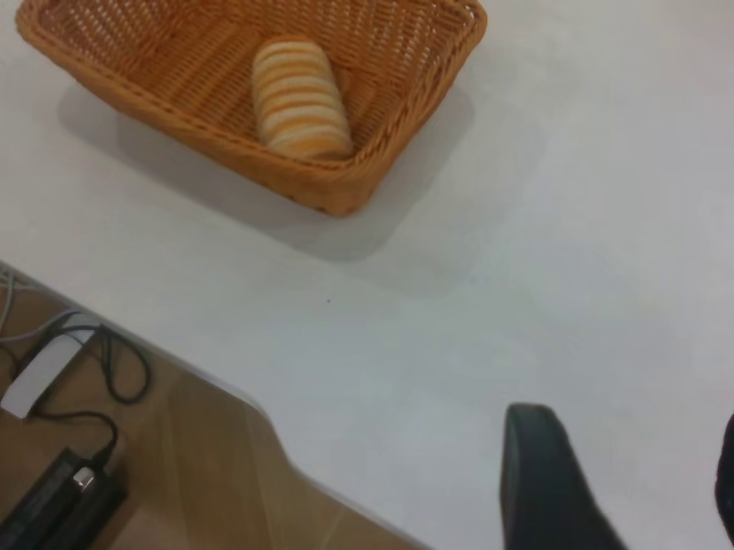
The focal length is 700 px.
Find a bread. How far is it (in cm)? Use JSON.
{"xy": [296, 97], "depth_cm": 48.8}
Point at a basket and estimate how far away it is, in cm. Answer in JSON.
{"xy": [169, 62], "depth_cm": 57.9}
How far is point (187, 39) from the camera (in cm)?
59.4
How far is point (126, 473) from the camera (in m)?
1.291
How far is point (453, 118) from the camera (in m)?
0.563
